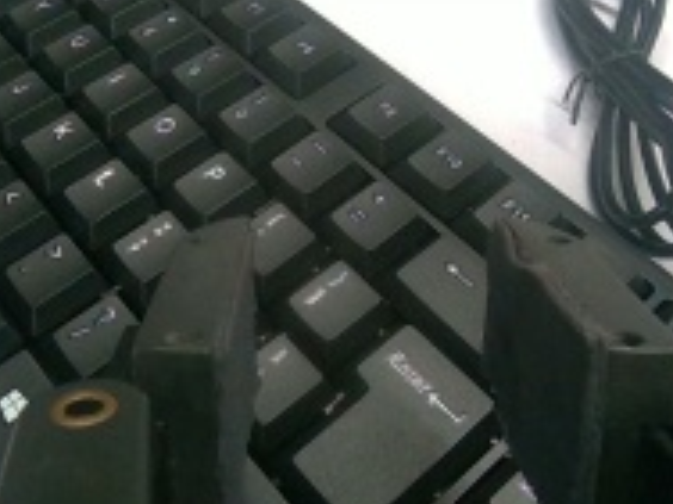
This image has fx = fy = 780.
**Question:** Is the spot at [631, 119] in front of the Enter key near [406, 409], as seen from the camera? Return a boolean.
**Answer:** False

**Question:** Please determine whether the spot at [248, 73] is closer to the camera than the spot at [359, 5]. Return a boolean.
**Answer:** True

**Question:** what is distance of the spot at [656, 184] to the camera
Answer in inches. Digits only.
**Answer:** 7.2

**Question:** Which lies at the greater depth: the spot at [62, 409] or the spot at [513, 341]?
**Answer:** spot at [513, 341]

**Question:** How far off is the spot at [334, 241] from whoever took this picture in inches? Digits only.
**Answer:** 6.2

